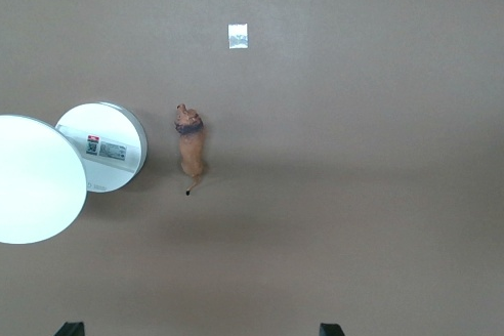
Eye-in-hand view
Lateral shift needed to align the end effector with the lion at (x=190, y=141)? No need to be exact.
left: 0.04 meters
Measured only along the gripper's pointing direction, how far away from the fingertips is the lion at (x=190, y=141)? No need to be exact.
0.33 meters
As viewed from the wrist camera, by how much is the lion at (x=190, y=141) above or below the gripper's line? No need to be exact.
up: 0.08 meters
